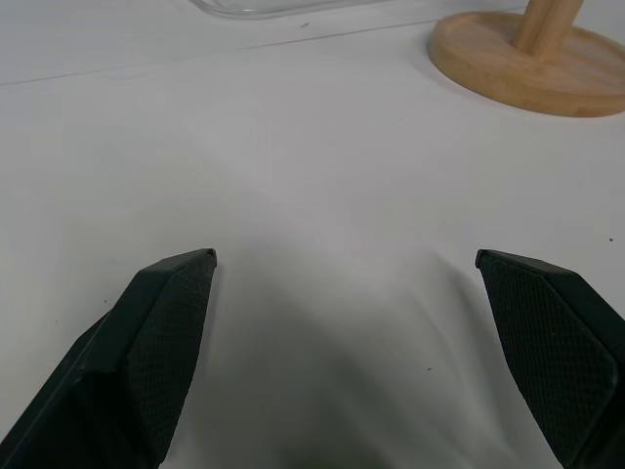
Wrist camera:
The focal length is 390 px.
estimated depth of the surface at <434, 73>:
233 mm
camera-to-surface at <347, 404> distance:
96 mm
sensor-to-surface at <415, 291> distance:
118 mm
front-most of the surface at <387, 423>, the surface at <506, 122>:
the surface at <387, 423>
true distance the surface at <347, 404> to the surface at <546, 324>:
49 mm
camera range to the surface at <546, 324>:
73 mm
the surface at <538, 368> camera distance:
75 mm
